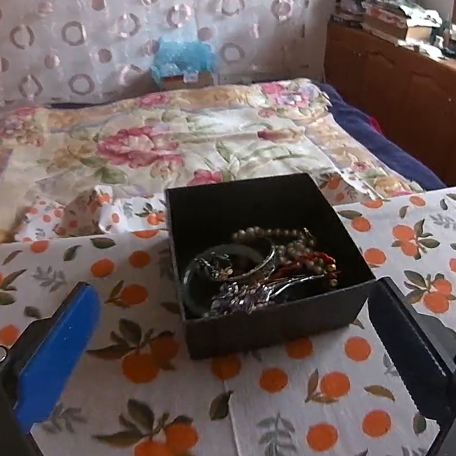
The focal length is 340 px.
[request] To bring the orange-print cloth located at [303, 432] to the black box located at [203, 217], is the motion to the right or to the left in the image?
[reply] Left.
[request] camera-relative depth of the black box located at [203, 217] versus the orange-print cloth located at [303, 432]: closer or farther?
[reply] Farther.
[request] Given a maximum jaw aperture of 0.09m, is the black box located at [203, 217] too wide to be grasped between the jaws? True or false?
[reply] True.
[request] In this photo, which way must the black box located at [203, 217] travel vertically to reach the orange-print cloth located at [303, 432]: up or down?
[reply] Down.
